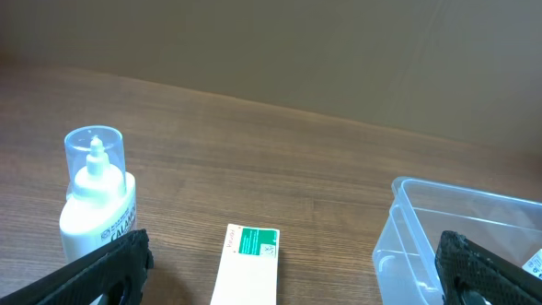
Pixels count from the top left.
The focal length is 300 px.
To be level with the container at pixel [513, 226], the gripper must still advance 17 cm.
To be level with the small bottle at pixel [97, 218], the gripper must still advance 7 cm.
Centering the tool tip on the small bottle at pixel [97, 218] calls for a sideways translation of 12 cm left.
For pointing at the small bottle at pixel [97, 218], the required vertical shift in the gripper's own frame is down.
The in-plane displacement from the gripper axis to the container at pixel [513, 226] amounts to 23 cm right and 15 cm down.
